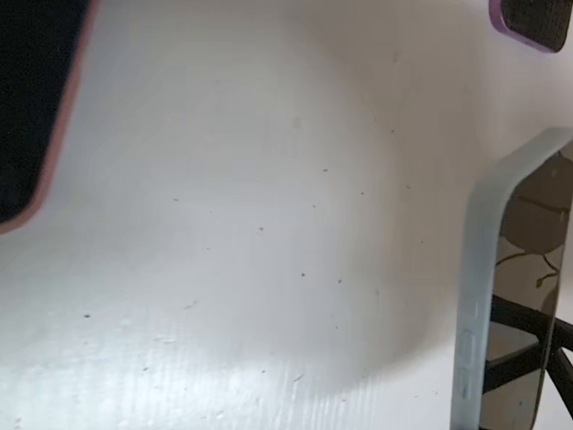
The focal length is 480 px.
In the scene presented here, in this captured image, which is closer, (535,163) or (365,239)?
(535,163)

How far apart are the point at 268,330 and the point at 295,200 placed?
0.156 ft

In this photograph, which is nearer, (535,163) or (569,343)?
(535,163)

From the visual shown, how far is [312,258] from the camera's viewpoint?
19.6 centimetres

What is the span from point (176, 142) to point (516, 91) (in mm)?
187

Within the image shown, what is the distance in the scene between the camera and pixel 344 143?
0.194 meters

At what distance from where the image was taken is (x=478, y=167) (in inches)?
9.55

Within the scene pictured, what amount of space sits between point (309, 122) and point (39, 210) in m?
0.084

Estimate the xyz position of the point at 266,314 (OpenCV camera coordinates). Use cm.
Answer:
(-0.6, 3.5, 19.0)

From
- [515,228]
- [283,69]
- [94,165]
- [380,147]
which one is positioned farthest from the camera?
[380,147]

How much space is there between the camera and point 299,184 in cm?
18.7

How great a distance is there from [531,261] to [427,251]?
0.089 meters

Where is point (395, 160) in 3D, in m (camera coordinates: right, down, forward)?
(0.048, -0.022, 0.209)

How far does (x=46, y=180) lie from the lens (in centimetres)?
14.0

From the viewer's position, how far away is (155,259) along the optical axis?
0.166m

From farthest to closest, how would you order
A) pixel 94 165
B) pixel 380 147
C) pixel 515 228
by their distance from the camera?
1. pixel 380 147
2. pixel 94 165
3. pixel 515 228

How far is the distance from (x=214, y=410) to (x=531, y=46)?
0.233 meters

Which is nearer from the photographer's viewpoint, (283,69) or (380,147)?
(283,69)

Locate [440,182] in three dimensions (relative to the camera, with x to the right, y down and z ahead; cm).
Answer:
(7.5, -1.5, 22.7)

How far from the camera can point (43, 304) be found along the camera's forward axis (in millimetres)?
153

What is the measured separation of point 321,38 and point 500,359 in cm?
12.3

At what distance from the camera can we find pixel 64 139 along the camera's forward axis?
0.149 m

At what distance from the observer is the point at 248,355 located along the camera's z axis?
18.9 centimetres
